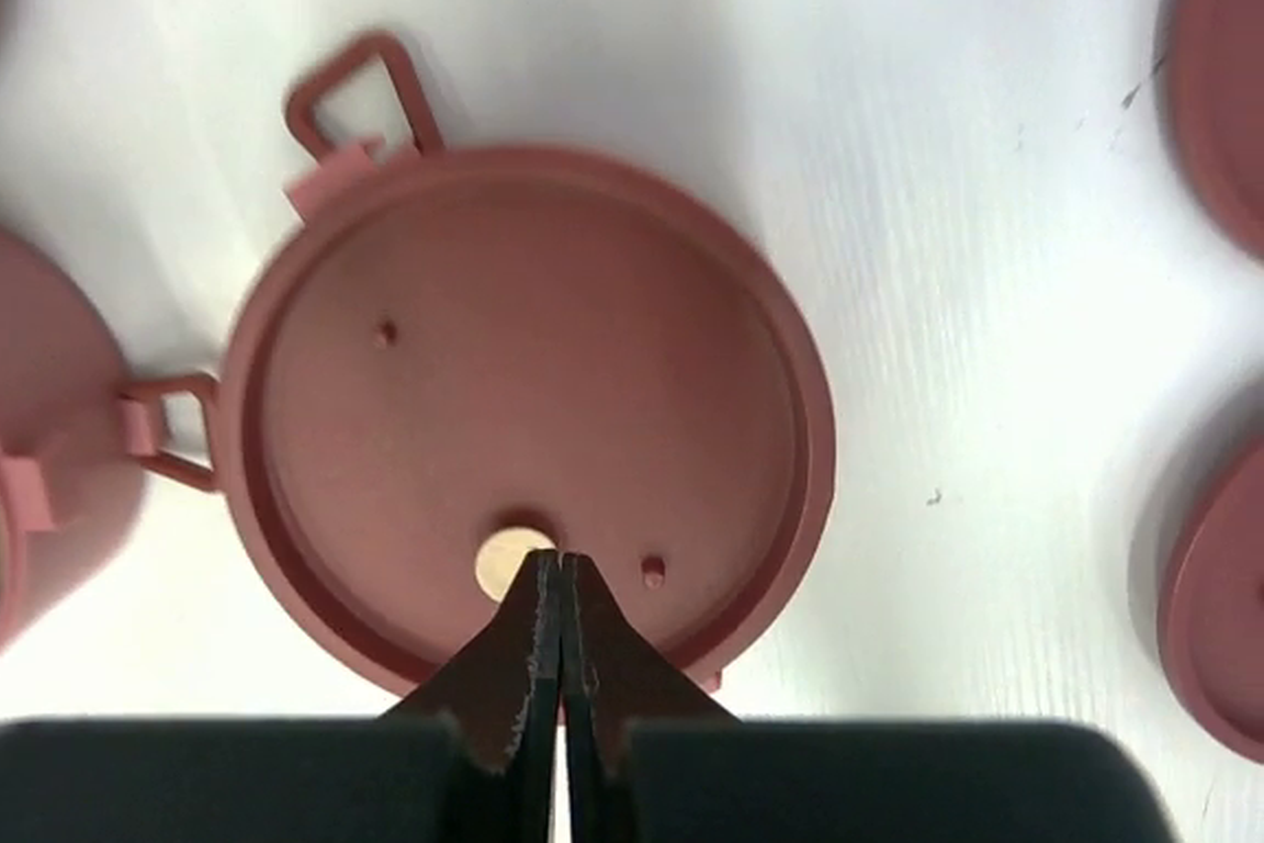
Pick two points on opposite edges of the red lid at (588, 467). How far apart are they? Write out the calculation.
Physical size ~ 14.0 cm
Edges: (252, 291), (798, 577)
Size in the image = sqrt((798 - 252)**2 + (577 - 291)**2) = 616 px
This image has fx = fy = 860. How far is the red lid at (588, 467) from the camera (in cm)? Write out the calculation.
Distance from the camera = focal length * physical size / size in the image = 860 * 14.0 / 616 = 19.5 cm
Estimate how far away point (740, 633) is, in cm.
20.7
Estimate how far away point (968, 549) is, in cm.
27.5
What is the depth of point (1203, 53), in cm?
21.3
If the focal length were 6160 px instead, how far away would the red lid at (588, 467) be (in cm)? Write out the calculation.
Distance from the camera = focal length * physical size / size in the image = 6160 * 14.0 / 616 = 140.0 cm
